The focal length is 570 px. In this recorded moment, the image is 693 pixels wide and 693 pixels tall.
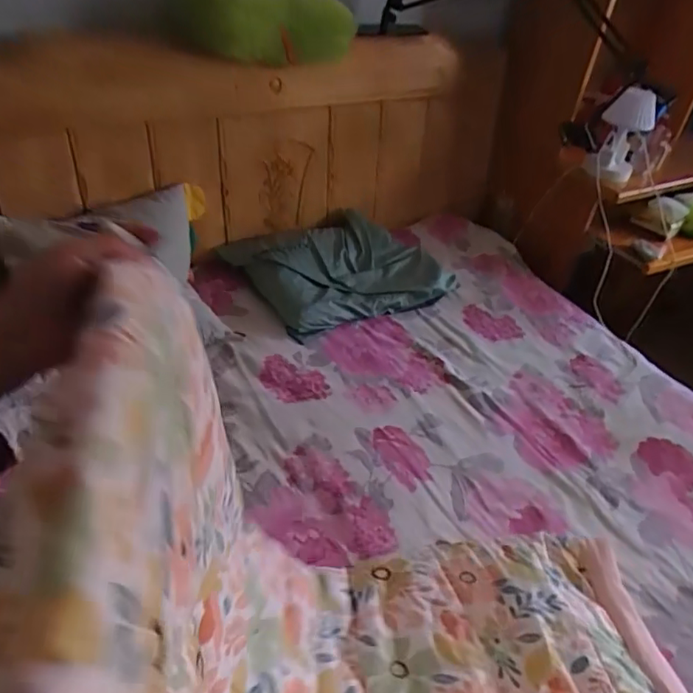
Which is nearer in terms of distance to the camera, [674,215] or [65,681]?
[65,681]

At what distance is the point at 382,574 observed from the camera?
851 millimetres

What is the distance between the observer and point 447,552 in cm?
87.4

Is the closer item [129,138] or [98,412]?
[98,412]

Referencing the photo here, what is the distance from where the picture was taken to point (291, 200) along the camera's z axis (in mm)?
1395

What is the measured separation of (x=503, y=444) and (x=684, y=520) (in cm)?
33.6

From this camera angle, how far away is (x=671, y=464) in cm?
112.5

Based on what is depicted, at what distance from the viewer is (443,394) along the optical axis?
1201 mm

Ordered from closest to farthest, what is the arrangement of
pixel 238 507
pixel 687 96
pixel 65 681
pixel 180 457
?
pixel 65 681 < pixel 180 457 < pixel 238 507 < pixel 687 96

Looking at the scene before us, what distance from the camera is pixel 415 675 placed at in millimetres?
738

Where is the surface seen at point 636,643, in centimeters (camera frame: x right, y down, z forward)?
(40.7, 41.6, 80.5)

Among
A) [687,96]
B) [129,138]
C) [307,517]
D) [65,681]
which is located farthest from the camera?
[687,96]

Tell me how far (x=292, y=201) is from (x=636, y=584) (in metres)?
1.062

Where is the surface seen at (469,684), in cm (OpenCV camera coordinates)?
(15.5, 42.4, 71.9)

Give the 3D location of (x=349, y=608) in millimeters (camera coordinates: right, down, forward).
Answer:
(4, 374, 819)

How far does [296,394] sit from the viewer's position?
3.798ft

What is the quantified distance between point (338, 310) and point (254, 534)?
0.706 metres

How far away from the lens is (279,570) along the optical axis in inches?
27.79

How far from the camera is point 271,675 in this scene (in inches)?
23.14

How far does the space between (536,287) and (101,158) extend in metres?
1.102

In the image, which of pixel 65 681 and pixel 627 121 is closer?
pixel 65 681

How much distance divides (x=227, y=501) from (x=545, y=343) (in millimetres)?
1005

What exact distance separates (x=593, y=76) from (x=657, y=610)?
56.35 inches
